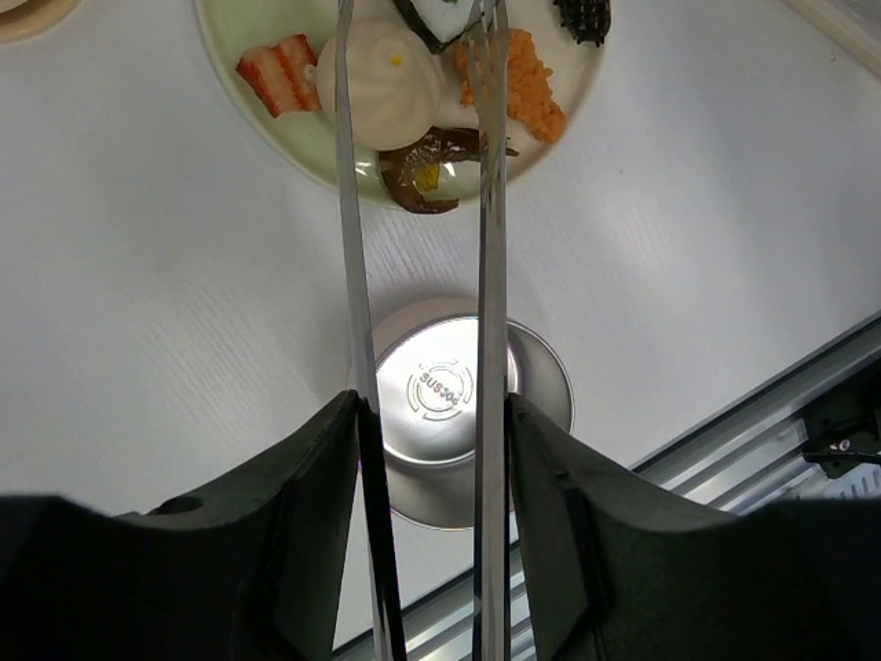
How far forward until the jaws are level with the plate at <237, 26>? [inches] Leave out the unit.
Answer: 7.6
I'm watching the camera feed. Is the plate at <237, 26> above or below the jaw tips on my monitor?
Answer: Above
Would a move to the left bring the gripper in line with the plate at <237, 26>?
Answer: Yes
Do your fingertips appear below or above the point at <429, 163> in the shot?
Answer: Below
